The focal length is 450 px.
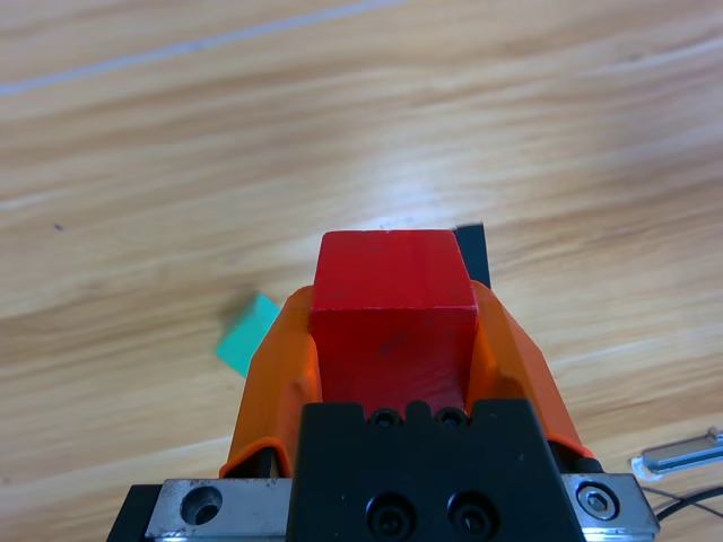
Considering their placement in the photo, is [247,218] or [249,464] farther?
[247,218]

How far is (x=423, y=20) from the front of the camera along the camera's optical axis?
0.280 m

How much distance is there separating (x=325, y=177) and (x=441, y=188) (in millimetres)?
81

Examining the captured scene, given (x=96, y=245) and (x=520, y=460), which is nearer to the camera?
(x=520, y=460)

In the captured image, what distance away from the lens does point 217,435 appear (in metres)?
0.363

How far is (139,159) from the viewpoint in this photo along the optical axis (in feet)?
0.962

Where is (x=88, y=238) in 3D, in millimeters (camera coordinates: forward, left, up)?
(307, 189, 25)

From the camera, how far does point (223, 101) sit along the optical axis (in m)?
0.286

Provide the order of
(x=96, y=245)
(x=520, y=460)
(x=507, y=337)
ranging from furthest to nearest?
1. (x=96, y=245)
2. (x=507, y=337)
3. (x=520, y=460)

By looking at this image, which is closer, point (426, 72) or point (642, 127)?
point (426, 72)

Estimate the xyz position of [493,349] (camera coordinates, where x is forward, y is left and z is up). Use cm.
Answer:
(10.1, -3.0, -1.7)

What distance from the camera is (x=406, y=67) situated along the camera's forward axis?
11.32 inches

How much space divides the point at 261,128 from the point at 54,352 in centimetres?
23.0

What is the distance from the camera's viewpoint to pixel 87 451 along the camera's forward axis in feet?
1.178

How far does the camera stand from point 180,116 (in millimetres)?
287

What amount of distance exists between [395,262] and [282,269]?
0.708 ft

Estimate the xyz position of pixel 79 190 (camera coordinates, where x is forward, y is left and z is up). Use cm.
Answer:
(29.6, 18.9, 5.7)

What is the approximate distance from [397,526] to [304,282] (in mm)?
270

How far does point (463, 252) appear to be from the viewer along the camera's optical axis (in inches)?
12.99

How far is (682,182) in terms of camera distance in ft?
1.067

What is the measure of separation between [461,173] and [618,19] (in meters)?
0.139

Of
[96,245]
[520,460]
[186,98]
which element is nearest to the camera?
[520,460]

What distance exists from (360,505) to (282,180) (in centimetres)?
26.6
